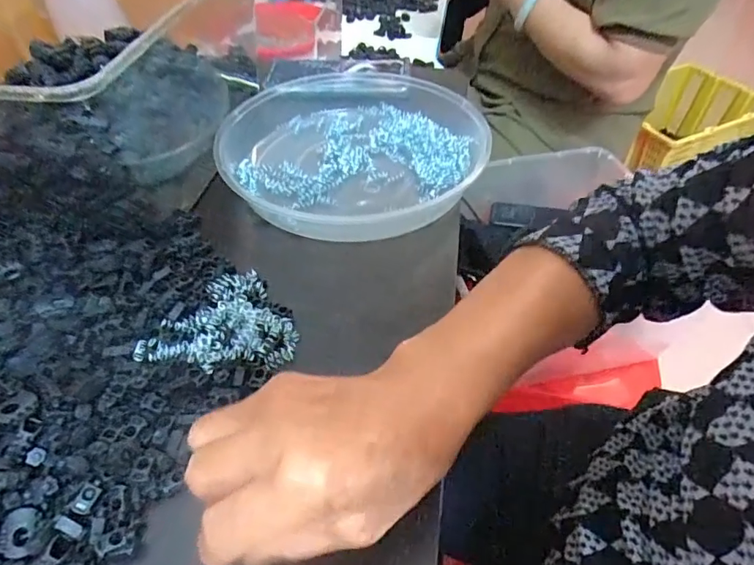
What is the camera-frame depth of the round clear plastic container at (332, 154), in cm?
46.0
